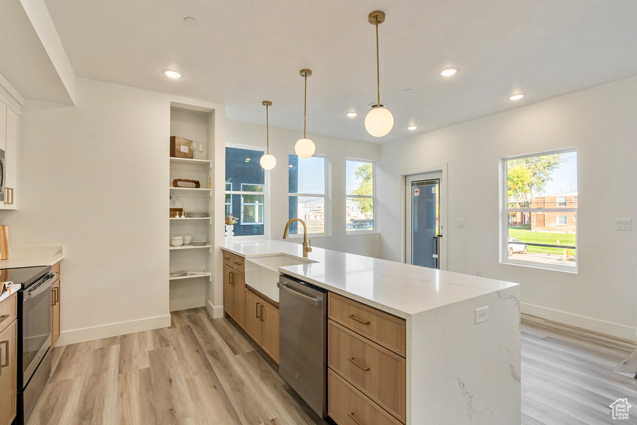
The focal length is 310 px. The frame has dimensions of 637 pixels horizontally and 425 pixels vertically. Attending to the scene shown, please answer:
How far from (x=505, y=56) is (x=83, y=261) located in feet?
14.3

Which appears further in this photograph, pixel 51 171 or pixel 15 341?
pixel 51 171

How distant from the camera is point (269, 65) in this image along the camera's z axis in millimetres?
2812

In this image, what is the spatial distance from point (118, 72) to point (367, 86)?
2.47 metres

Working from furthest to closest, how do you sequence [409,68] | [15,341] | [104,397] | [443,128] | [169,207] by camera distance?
[443,128]
[169,207]
[409,68]
[104,397]
[15,341]

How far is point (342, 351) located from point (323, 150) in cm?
423

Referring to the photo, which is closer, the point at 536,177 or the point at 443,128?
the point at 536,177

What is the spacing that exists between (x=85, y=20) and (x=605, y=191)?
4891mm

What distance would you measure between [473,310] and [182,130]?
3.86 metres

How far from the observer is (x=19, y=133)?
277 centimetres

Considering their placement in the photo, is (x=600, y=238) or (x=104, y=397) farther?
(x=600, y=238)

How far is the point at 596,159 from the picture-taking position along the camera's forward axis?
10.7 feet

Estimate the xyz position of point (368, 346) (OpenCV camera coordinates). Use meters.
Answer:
(0.24, 0.64, 1.47)

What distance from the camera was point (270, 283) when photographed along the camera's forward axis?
253cm

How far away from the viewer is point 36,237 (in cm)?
285

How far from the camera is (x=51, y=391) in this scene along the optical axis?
217 centimetres

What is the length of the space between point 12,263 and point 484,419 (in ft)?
11.0

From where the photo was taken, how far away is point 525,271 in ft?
12.6

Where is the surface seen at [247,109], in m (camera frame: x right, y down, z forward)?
(-0.93, -1.36, 4.02)

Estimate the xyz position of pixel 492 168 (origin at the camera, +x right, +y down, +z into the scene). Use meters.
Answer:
(2.39, -0.60, 4.21)

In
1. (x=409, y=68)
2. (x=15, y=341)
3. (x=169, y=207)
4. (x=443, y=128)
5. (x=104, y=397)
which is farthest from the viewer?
(x=443, y=128)

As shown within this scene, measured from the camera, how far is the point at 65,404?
203 centimetres

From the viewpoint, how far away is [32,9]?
175 cm
